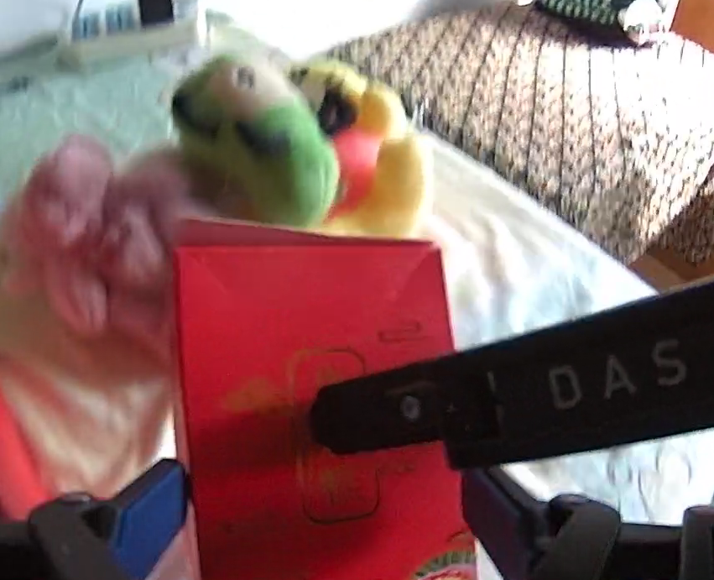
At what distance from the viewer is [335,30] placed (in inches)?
38.40

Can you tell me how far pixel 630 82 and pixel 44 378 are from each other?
0.97m

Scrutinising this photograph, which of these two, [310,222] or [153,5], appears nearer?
[310,222]

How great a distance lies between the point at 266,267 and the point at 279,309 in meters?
0.01

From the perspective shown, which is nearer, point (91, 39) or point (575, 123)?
point (91, 39)

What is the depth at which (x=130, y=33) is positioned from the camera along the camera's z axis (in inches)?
24.15

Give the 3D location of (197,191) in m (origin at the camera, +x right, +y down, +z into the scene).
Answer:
(-0.092, -0.058, 0.353)

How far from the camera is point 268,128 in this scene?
0.33m

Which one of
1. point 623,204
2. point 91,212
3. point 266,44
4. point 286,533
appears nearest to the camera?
point 286,533

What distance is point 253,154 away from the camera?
0.33 m

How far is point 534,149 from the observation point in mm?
782

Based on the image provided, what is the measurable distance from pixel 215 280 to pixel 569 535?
0.330ft

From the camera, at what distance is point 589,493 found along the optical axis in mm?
318

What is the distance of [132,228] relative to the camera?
13.11 inches

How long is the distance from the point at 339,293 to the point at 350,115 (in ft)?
0.81

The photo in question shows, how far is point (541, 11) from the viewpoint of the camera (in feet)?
3.65

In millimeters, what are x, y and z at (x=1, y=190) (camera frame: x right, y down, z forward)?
(-307, -89, 474)

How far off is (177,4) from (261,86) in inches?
14.71

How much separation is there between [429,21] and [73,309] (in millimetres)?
901

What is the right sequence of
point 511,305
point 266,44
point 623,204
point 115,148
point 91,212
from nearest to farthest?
point 91,212, point 511,305, point 115,148, point 266,44, point 623,204

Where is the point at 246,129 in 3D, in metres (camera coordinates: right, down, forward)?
(-0.058, -0.085, 0.320)

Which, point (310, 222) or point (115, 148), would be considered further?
point (115, 148)

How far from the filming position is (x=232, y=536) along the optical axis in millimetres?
129
